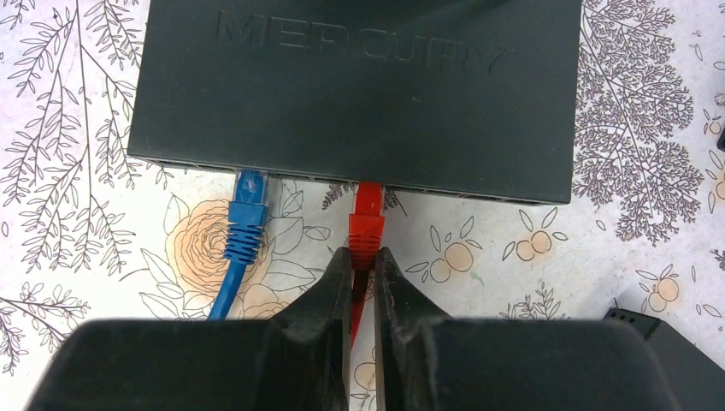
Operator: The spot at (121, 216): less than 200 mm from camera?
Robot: Yes.
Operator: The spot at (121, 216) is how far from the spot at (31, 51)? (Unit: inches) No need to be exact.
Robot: 3 in.
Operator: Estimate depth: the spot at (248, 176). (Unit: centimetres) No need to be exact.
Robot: 14 cm.
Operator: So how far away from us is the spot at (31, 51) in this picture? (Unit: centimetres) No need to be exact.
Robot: 15 cm.
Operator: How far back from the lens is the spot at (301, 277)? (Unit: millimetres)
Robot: 151 mm.
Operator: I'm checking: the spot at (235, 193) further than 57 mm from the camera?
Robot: Yes.
